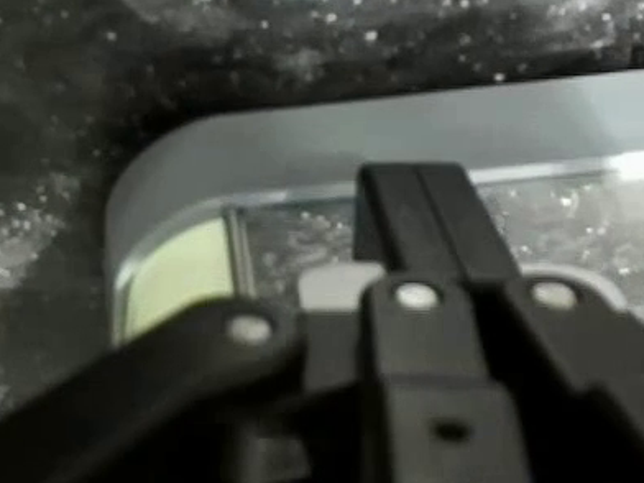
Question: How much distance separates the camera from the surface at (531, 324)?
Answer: Somewhere near 12.7 cm.

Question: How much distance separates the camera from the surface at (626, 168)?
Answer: Somewhere near 20.2 cm.

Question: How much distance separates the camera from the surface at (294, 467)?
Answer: Somewhere near 12.7 cm.

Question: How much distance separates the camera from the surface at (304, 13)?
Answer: Somewhere near 19.1 cm.

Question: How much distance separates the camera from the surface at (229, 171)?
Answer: Somewhere near 19.0 cm.

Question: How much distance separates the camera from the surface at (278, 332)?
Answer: Somewhere near 12.1 cm.

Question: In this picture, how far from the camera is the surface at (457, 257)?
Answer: 14.3 cm.

